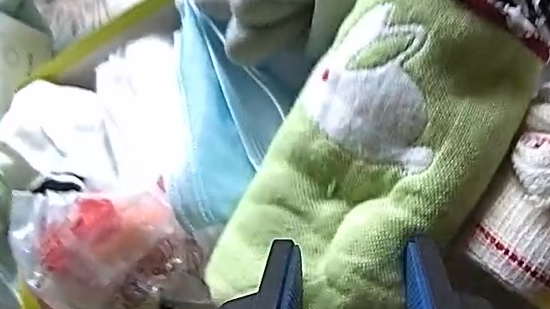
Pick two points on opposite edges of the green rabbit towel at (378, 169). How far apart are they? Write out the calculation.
True size ≈ 5.5 cm
Opposite edges: (289, 113), (461, 222)
Size in the image = √((461 − 289)² + (222 − 113)²) = 204 px
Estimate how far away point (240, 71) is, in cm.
17.0
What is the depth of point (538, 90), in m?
0.133
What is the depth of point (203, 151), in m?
0.161
